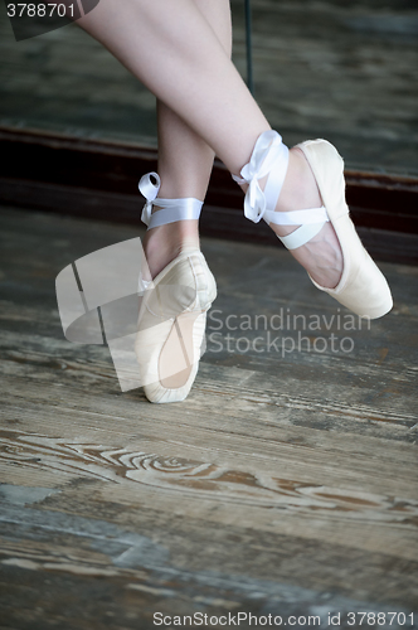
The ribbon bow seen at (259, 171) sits 123.1 cm from the camera.
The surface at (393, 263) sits 183.1 cm from the camera.
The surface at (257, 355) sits 152.2 cm from the camera.
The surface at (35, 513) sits 119.5 cm from the camera.
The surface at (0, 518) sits 118.8 cm from the camera.
